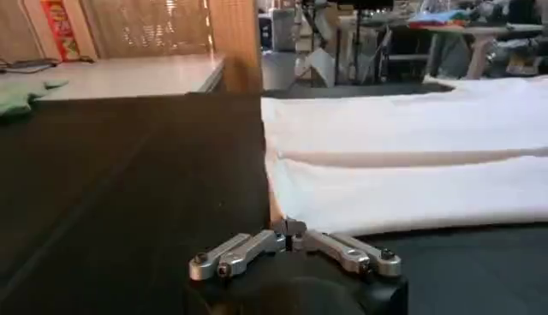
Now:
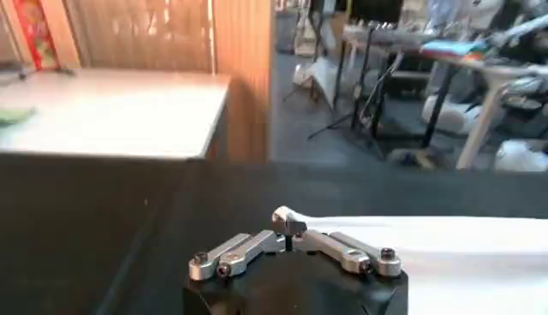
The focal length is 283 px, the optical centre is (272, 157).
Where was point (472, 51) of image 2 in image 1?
[454, 18]
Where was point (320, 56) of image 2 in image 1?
[318, 48]
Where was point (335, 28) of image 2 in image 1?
[329, 19]
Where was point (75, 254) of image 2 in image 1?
[112, 135]
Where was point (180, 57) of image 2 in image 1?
[181, 43]
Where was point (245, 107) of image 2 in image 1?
[240, 79]
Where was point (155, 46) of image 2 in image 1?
[161, 40]
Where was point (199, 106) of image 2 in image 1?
[198, 70]
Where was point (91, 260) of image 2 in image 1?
[123, 136]
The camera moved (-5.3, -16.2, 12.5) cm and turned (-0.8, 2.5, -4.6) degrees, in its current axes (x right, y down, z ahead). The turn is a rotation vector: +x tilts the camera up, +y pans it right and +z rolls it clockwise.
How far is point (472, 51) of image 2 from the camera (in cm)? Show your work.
In image 1: (454, 18)
Lens distortion: small
With the camera's turn undone = (454, 18) rotated by (0.8, -2.5, 4.6) degrees = (448, 31)
Parallax in x = 448 - 472 = -24 px
Pixels from centre = 448 - 272 = 176 px
Depth = (focal length · move right - pixels from centre · move ahead) / parallax = (283 · (-5.3) - 176 · 12.5) / (-24) = (-1499.9 - 2200) / (-24) = -3699.9 / (-24) = 154.2 cm
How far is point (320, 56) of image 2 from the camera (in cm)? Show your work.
In image 1: (318, 48)
Lens distortion: small
With the camera's turn undone = (318, 48) rotated by (0.8, -2.5, 4.6) degrees = (314, 48)
Parallax in y = 48 - 56 = -8 px, too small to triangulate
Estimated depth ≈ 344.4 cm
